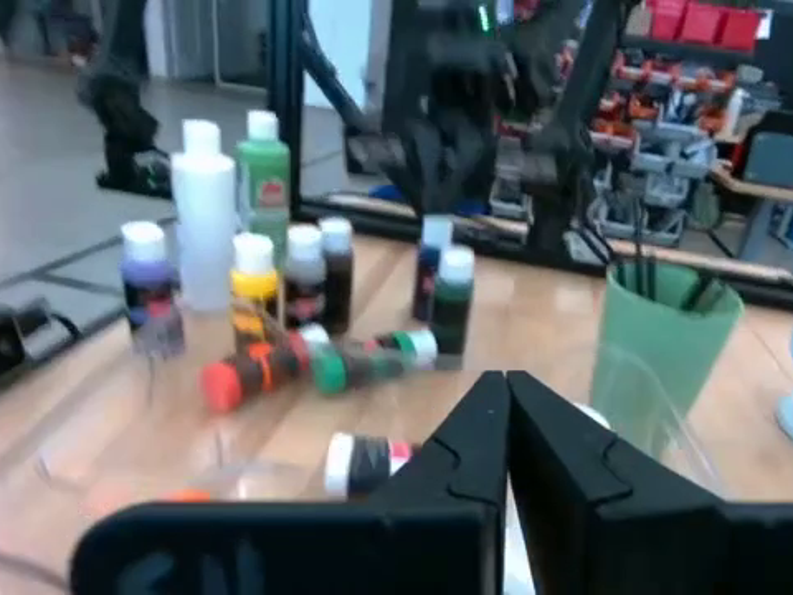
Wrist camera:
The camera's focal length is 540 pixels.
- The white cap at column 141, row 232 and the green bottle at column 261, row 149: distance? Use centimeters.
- Somewhere around 16.4 centimeters.
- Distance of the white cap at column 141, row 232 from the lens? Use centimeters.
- Estimated at 38.9 centimeters.
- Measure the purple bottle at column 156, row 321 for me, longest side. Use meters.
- It's about 0.104 meters long.
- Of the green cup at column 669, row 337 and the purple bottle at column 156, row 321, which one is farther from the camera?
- The purple bottle is farther.
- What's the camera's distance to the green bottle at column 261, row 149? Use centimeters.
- 51.5 centimeters.
